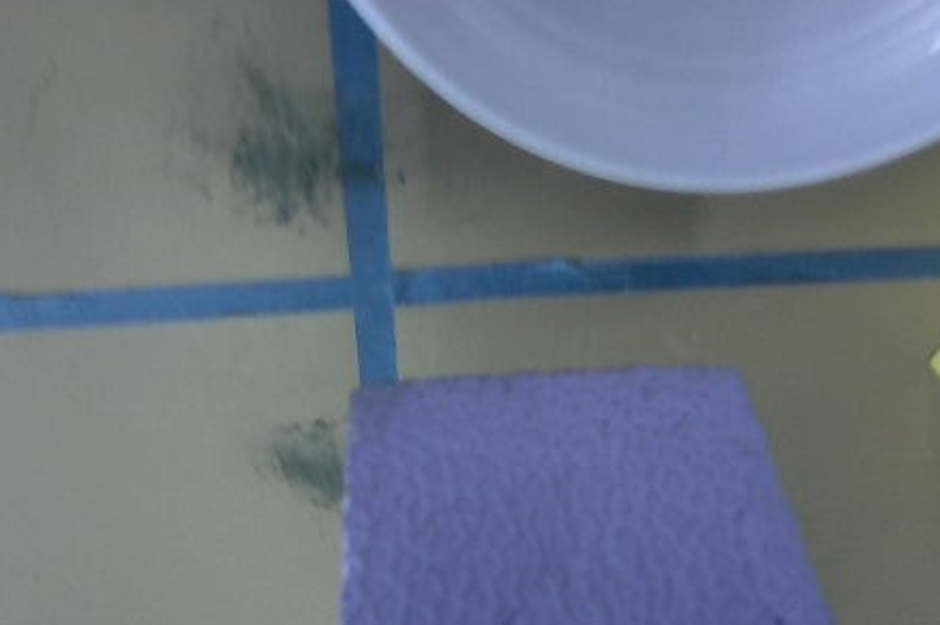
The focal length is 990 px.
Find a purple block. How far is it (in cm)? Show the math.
Position in the image: (574, 557)
Opposite edges: (346, 579), (801, 550)
Span in the image = √((801 − 346)² + (579 − 550)²) = 456 px
Real span ≈ 5.6 cm
Distance = focal length × real span ÷ span in the image = 990 × 5.6 ÷ 456 = 12.2 cm
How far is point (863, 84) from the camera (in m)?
0.22
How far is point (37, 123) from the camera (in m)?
0.22
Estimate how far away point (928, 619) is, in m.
0.33
